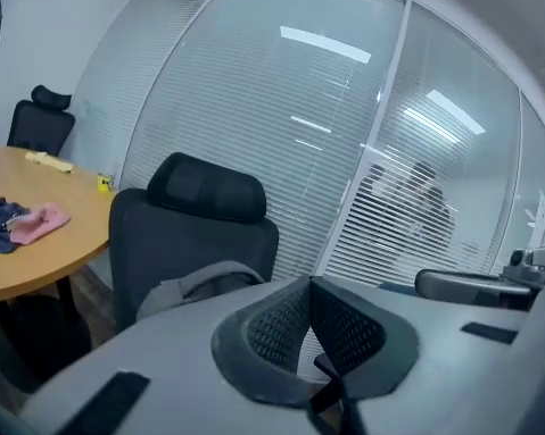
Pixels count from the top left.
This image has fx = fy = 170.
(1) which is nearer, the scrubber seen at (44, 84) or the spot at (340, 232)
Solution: no scrubber visible
(2) Does the photo show a chair?
Solution: yes
